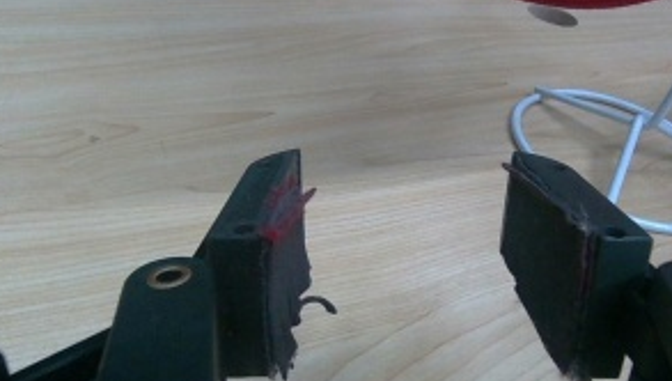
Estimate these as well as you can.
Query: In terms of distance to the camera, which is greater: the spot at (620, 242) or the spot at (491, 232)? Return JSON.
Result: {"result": "spot at (491, 232)"}
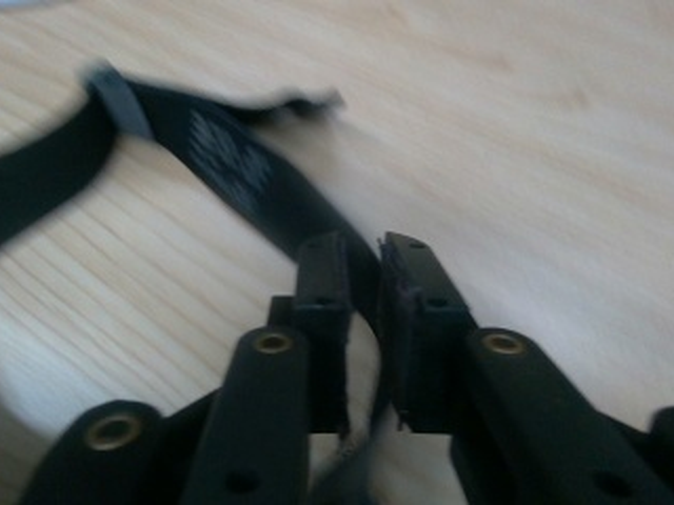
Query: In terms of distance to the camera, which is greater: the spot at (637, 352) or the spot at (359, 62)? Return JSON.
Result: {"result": "spot at (359, 62)"}
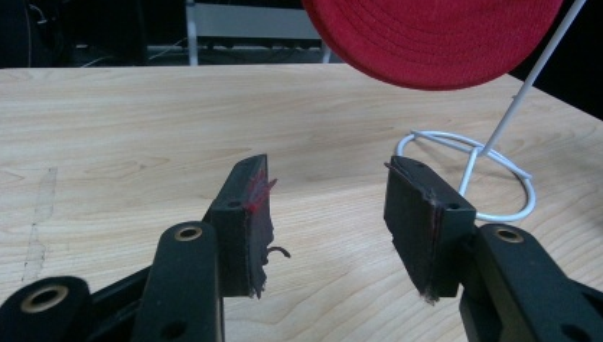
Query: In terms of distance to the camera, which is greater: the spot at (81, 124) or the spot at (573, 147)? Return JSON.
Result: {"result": "spot at (573, 147)"}
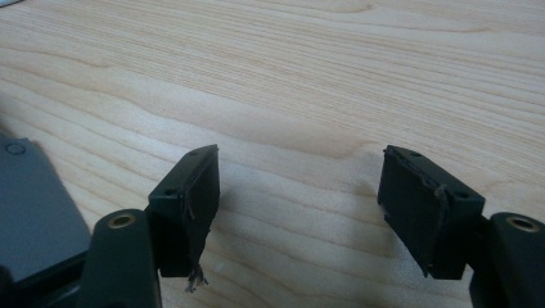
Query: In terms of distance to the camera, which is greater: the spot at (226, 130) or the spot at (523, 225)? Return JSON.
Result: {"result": "spot at (226, 130)"}
